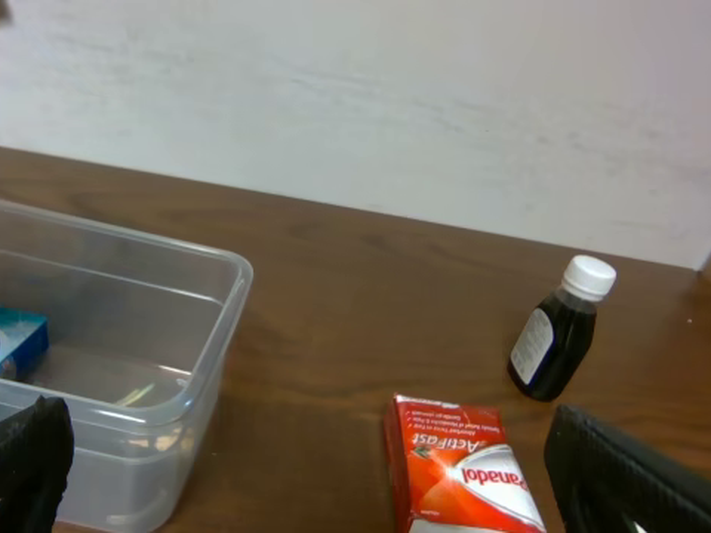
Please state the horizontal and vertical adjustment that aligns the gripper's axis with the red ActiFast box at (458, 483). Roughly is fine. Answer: 77 mm right / 135 mm down.
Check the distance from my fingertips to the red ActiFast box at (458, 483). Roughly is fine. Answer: 189 mm.
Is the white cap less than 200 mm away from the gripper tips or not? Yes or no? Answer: No.
